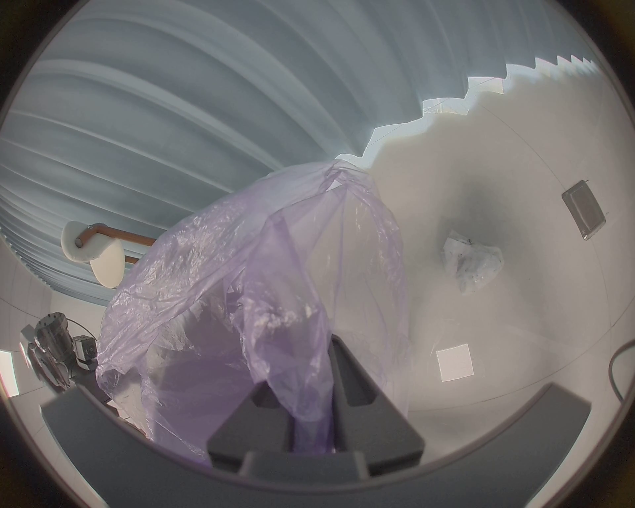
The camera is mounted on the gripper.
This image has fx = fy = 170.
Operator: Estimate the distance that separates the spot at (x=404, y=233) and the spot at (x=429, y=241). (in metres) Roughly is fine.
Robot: about 0.07m
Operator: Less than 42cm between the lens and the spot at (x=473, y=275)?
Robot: yep
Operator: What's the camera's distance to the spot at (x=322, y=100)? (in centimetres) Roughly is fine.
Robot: about 35cm
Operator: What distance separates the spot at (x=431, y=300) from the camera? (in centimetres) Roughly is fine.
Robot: about 32cm
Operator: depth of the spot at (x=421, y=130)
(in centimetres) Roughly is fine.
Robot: about 39cm
